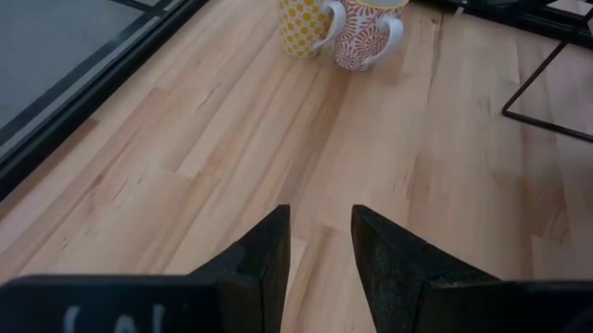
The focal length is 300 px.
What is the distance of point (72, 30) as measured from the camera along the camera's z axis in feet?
5.72

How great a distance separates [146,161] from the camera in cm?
33.1

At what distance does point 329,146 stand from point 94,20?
213.0cm

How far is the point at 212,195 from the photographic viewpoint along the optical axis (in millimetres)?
318

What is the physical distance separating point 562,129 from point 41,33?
236.7 cm

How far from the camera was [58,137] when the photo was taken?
327mm

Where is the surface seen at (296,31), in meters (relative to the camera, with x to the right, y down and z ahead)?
(-0.003, -0.190, 0.412)

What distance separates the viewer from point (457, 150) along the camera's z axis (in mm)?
389

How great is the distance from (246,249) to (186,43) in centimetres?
44.9

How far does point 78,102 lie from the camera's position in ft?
1.12

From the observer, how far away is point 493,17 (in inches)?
22.32

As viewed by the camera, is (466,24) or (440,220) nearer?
(440,220)

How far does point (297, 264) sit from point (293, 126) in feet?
0.56

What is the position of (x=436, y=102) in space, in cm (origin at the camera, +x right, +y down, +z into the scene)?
(20.0, -9.8, 43.3)

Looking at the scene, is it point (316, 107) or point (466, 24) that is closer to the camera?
point (316, 107)

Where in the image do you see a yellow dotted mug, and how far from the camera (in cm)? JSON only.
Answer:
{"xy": [301, 23], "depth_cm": 40.0}

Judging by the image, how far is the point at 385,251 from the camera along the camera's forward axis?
7.6 cm

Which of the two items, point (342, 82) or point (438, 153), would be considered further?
point (342, 82)
